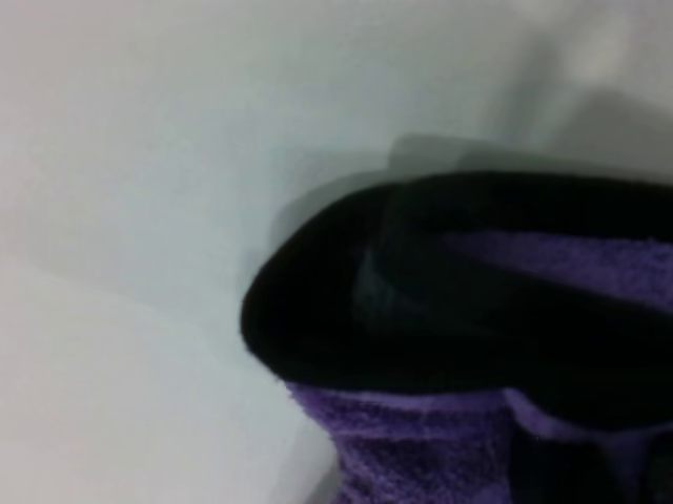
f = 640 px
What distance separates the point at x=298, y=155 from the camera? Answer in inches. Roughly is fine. 5 in.
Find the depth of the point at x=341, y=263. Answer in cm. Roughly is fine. 13 cm, roughly.
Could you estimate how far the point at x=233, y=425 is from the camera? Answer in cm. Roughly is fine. The point at x=233, y=425 sits about 16 cm away.
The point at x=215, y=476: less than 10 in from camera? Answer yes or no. yes
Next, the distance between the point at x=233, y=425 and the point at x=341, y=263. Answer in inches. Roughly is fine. 2 in
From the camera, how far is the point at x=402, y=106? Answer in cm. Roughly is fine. 12 cm, roughly.
